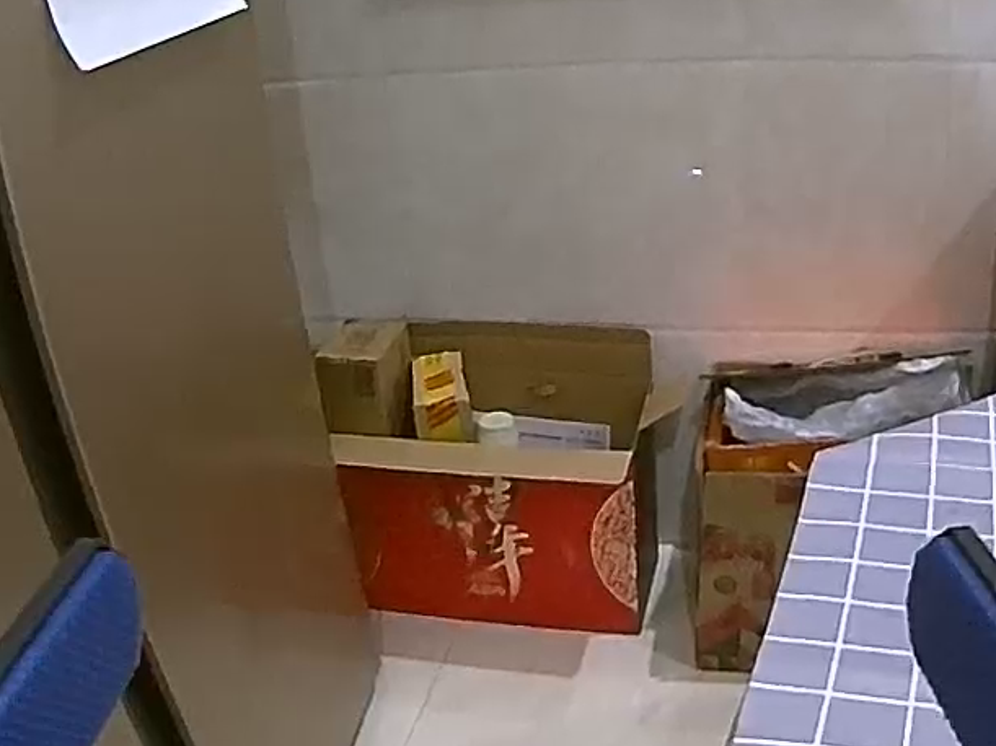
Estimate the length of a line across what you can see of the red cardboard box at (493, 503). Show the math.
Real size ≈ 44.6 cm
Edge pixels: (483, 619), (511, 324)
Size in pixels = √((511 - 483)² + (619 - 324)²) = 296 px
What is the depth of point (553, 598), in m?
1.407
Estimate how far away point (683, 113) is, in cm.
133.5
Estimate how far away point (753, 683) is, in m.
0.416
